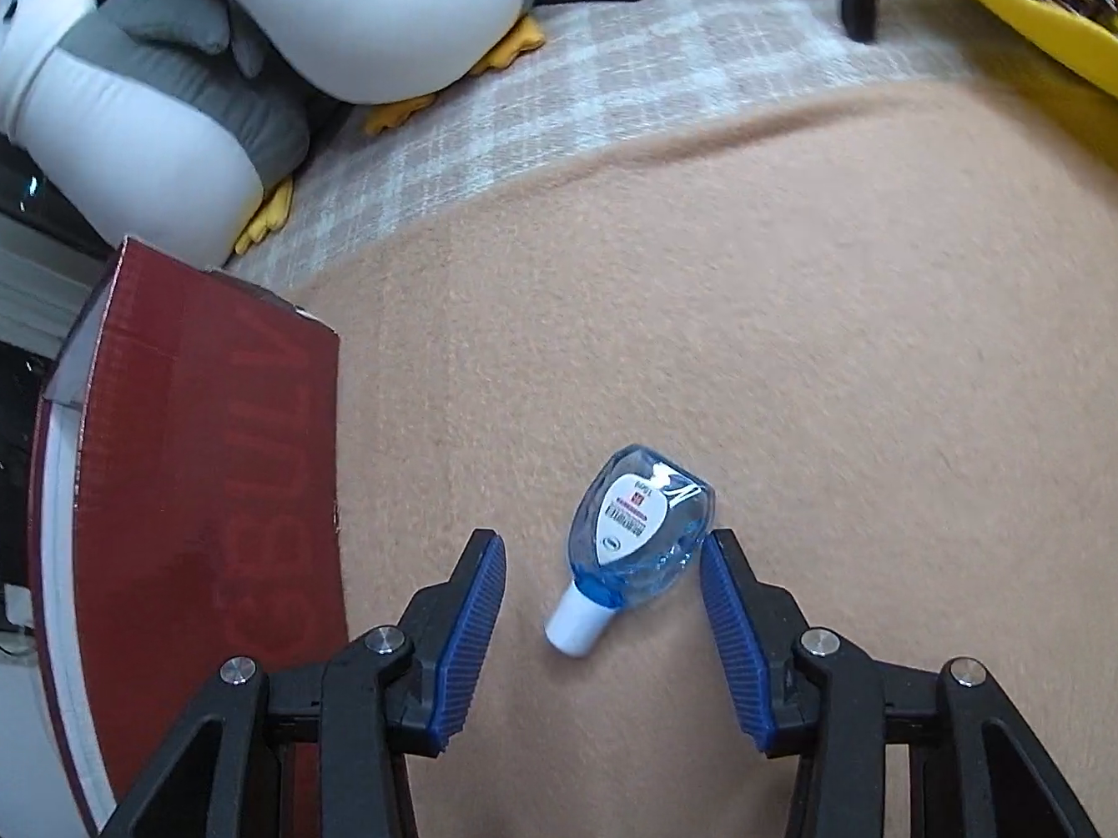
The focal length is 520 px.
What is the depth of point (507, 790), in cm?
12.9
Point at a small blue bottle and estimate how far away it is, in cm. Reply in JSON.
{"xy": [642, 521], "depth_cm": 11.8}
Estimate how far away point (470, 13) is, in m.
0.171
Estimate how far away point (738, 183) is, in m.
0.147
